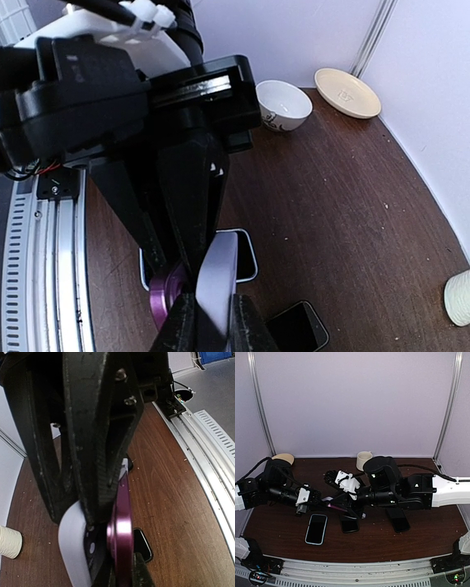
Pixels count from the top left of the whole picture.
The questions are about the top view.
> Please tell me the depth of the phone at pixel (x=219, y=281) as seen from the camera.
(A) 14 cm (B) 9 cm
B
